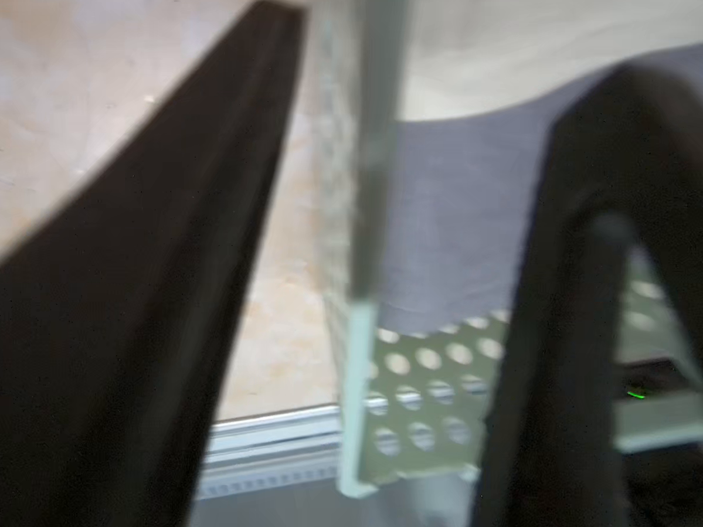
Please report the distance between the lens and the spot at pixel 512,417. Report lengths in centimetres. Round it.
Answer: 8 centimetres
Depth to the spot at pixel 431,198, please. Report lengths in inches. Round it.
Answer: 7 inches
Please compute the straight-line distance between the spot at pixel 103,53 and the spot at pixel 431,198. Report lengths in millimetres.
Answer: 147 millimetres
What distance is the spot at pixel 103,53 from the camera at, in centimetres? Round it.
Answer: 13 centimetres
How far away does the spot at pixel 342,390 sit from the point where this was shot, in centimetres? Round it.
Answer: 13 centimetres
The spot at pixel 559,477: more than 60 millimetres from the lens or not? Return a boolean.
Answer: True
